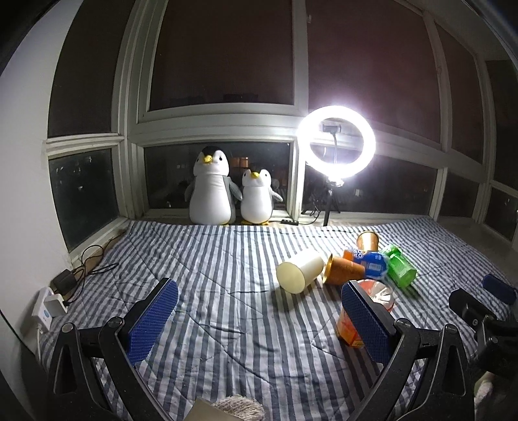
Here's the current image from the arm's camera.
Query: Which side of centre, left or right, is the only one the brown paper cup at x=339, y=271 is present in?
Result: Right.
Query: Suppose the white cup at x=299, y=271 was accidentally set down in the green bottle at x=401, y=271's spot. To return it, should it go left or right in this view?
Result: Left.
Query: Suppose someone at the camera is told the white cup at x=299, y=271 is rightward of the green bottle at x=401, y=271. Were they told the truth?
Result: No.
